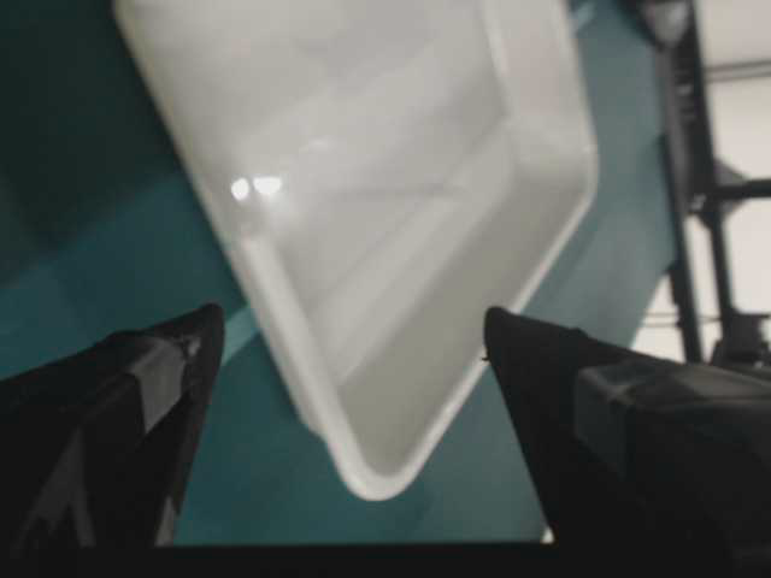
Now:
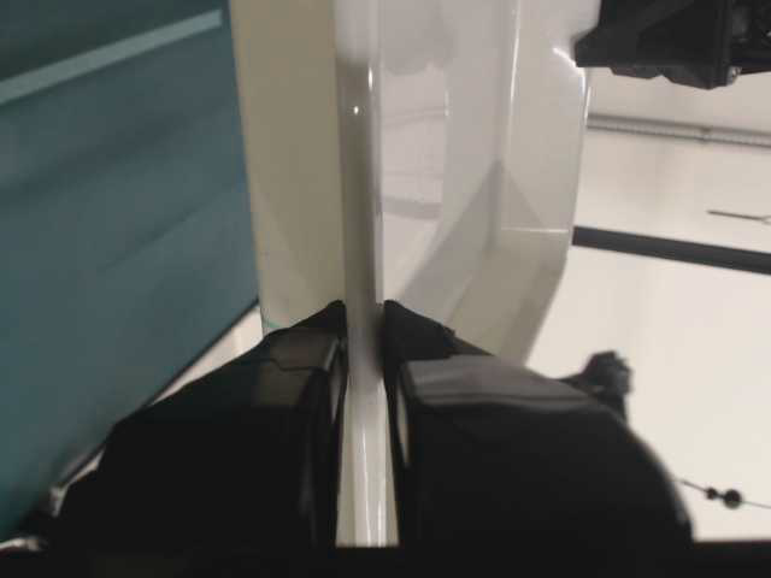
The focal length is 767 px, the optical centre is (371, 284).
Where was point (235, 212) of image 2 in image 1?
[641, 209]
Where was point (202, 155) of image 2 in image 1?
[617, 151]
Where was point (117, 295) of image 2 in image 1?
[575, 315]
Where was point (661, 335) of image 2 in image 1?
out of view
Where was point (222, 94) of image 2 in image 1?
[625, 80]
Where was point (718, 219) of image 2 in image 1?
out of view
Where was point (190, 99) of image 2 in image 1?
[606, 90]
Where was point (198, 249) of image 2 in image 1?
[621, 255]
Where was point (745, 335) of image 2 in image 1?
out of view
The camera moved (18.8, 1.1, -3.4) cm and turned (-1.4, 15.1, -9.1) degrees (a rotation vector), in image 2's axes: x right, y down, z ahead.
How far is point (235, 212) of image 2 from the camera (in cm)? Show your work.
Same point in image 1: (641, 209)
Lens distortion: small
With the camera's turn undone = (641, 209) rotated by (1.4, -15.1, 9.1) degrees = (439, 221)
Parallax in x = 439 - 235 = 204 px
Pixels from centre = 439 - 371 = 68 px
Depth = (focal length × move right - pixels from centre × move ahead) / parallax = (767 × 18.8 - 68 × (-3.4)) / 204 = (14419.6 - (-231.2)) / 204 = 14650.8 / 204 = 71.8 cm
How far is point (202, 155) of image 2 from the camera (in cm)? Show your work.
Same point in image 1: (617, 151)
Lens distortion: small
With the camera's turn undone = (617, 151) rotated by (1.4, -15.1, 9.1) degrees = (427, 162)
Parallax in x = 427 - 202 = 225 px
Pixels from centre = 427 - 371 = 56 px
Depth = (focal length × move right - pixels from centre × move ahead) / parallax = (767 × 18.8 - 56 × (-3.4)) / 225 = (14419.6 - (-190.4)) / 225 = 14610 / 225 = 64.9 cm
